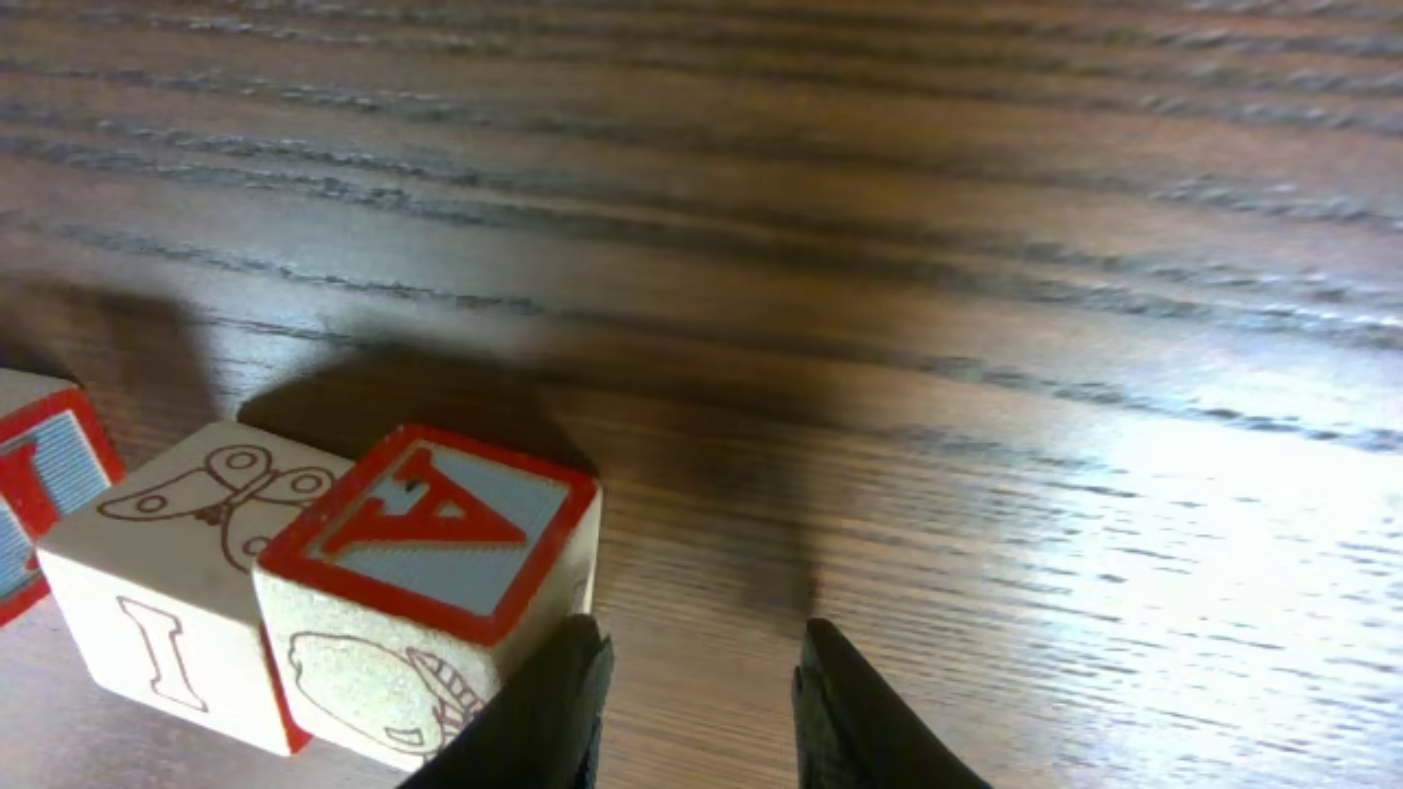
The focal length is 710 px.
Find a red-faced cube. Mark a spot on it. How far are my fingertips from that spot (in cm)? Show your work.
Where the fingertips would meet: at (693, 653), depth ~ 9.5 cm
Red-faced cube: at (426, 573), depth ~ 7.7 cm
Ahead = object depth - fingertip depth = 7.7 - 9.5 = -1.8 cm
Right of the fingertips ~ -2.9 cm
Down from the fingertips ~ -1.5 cm
Straight-line distance = sqrt(ahead**2 + right**2 + down**2) = sqrt((-1.8)**2 + (-2.9)**2 + (-1.5)**2) = 3.7 cm
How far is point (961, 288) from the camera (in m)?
0.072
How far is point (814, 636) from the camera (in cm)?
8.7
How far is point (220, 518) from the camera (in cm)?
9.1
